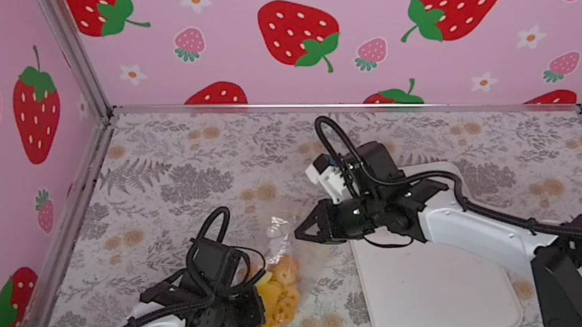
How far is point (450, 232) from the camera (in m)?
0.642
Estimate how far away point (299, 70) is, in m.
1.190
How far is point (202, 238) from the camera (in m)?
0.723
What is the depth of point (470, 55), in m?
1.168
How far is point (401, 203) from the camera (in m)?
0.692
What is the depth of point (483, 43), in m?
1.134
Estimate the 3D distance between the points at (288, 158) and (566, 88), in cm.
69.0
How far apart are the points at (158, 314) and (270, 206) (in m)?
0.486
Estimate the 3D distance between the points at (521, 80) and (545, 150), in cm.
18.1
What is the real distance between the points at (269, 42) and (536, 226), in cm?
76.1
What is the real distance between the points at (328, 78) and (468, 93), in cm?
34.9
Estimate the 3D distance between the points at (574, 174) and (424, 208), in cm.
61.8
